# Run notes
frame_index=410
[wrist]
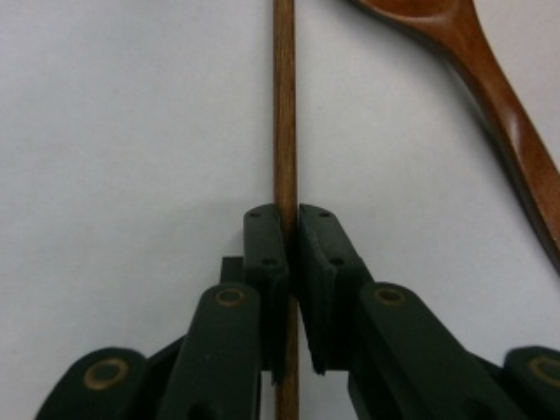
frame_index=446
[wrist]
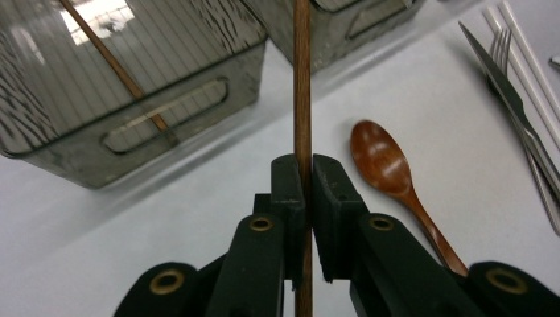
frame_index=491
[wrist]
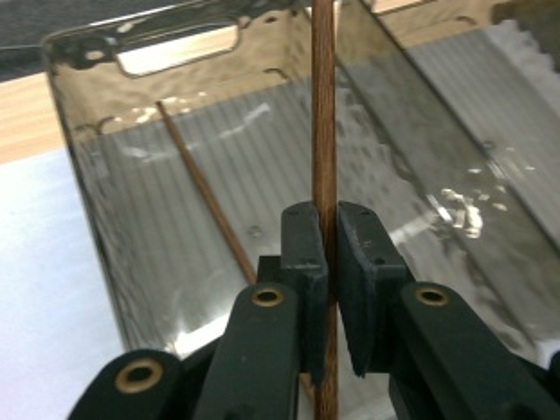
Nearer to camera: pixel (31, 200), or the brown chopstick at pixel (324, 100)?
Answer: brown chopstick at pixel (324, 100)
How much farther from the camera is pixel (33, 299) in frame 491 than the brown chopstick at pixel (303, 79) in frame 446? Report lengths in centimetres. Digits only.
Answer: 14.5
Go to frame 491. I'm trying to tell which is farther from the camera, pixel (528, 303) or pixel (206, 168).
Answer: pixel (206, 168)
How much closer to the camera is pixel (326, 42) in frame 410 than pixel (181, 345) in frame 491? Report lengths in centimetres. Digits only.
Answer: 11.2
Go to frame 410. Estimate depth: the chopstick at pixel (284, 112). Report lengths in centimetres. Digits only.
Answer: 10.9
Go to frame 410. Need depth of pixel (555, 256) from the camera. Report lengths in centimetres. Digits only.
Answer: 12.4
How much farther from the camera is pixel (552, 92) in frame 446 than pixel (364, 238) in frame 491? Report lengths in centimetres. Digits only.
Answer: 20.3
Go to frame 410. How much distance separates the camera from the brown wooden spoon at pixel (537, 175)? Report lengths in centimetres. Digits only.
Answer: 11.7
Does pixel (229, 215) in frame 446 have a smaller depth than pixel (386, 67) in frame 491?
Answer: yes
